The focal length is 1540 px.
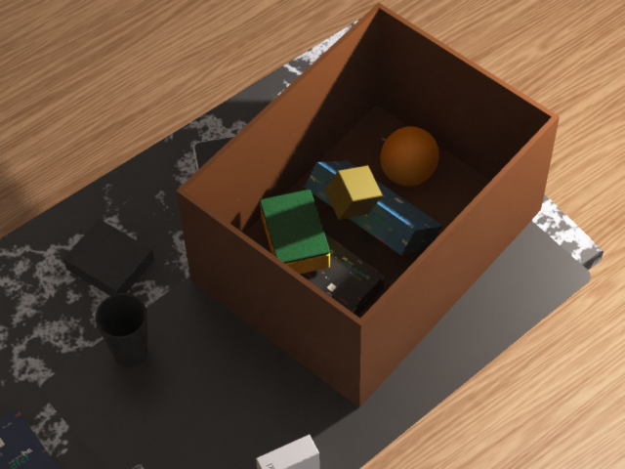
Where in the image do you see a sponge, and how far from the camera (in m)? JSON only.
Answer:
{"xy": [296, 232], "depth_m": 2.054}

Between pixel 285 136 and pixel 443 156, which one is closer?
pixel 285 136

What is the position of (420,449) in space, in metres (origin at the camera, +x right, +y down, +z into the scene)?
(0.185, 0.368, 2.642)

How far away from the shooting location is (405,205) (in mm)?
2121

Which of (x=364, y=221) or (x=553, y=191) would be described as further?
(x=553, y=191)

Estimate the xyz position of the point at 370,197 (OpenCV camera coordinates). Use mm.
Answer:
(76, -48, 2021)

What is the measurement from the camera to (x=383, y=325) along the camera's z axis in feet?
6.208

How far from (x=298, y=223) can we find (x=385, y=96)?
0.281 meters

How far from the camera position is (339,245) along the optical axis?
6.859 feet

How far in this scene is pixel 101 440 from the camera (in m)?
1.992

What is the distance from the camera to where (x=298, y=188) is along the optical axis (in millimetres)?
2192

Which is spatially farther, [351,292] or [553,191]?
[553,191]

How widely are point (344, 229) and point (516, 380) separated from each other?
69.1cm

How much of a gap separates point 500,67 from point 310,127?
104.3 centimetres

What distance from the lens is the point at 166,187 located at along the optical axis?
220.1cm

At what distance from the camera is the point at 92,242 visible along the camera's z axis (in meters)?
2.120

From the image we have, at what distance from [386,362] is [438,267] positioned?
0.485 ft

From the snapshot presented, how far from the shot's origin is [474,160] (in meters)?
2.187
